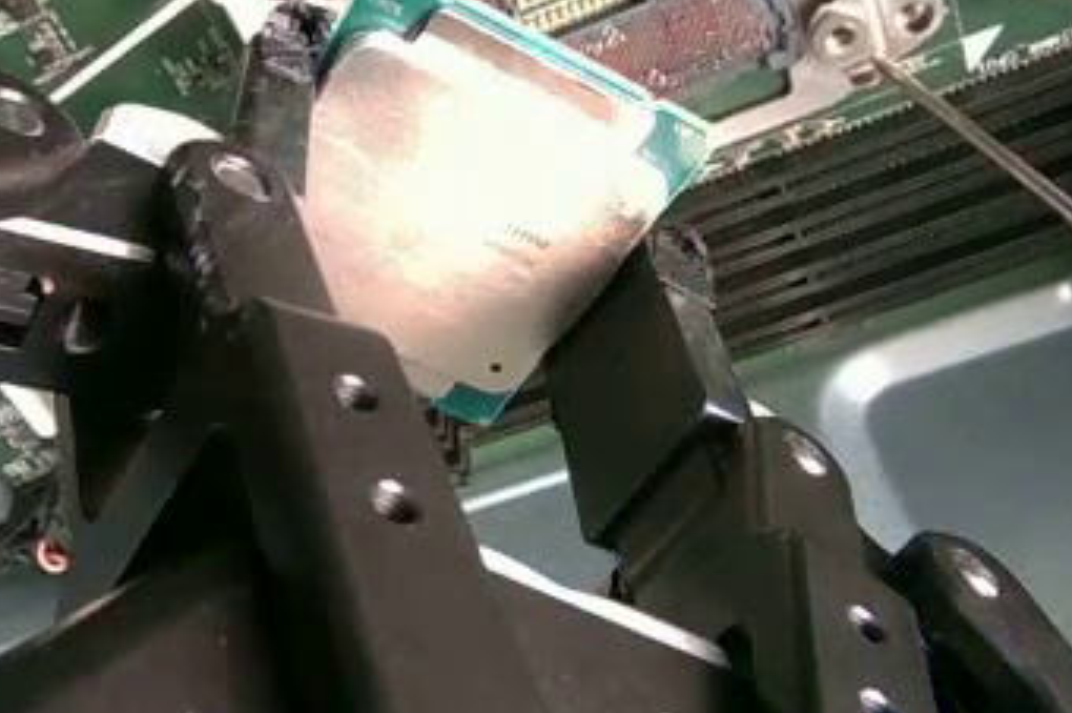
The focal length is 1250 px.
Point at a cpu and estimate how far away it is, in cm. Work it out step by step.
Position in the image: (490, 178)
Opposite edges: (309, 123), (603, 282)
Span in pixels = √((603 − 309)² + (282 − 123)²) = 334 px
Actual span ≈ 3.9 cm
Distance = focal length × actual span ÷ span in pixels = 1250 × 3.9 ÷ 334 = 14.6 cm
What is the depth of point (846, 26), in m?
0.19
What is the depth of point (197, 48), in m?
0.20
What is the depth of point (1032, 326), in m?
0.23
